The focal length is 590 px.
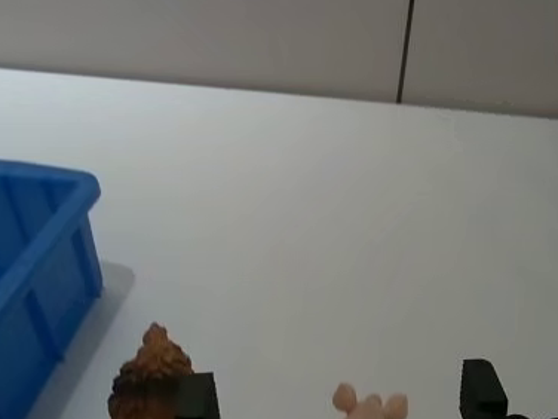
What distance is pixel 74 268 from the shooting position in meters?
0.314

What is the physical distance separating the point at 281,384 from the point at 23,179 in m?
0.174

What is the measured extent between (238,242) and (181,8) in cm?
25.2

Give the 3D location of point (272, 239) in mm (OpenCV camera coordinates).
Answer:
(-4, 20, 389)

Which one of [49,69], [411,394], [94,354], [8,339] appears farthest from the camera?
[49,69]

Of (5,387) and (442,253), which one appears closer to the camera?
(5,387)

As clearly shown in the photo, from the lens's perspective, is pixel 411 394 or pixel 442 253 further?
pixel 442 253

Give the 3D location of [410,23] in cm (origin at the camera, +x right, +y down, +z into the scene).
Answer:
(11.5, -16.2, 50.8)

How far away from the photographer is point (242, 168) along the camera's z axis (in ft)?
1.485

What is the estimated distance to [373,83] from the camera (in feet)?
1.778

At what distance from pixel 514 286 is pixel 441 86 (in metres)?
0.242

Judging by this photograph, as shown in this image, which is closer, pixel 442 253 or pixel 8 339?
pixel 8 339

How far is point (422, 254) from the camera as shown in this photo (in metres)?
0.377

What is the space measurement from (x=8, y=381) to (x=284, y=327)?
5.50 inches

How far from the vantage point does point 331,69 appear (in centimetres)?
54.1

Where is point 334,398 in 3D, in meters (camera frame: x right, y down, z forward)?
(0.028, 0.095, 0.289)

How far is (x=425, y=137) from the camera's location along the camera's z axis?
0.487 meters

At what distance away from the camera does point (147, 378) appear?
0.715 ft

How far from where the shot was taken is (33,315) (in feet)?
0.901

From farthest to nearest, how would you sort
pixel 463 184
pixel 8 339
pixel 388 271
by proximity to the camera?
1. pixel 463 184
2. pixel 388 271
3. pixel 8 339

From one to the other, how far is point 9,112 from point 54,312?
0.285 m

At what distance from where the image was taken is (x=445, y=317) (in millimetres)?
334

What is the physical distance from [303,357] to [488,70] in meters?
0.338
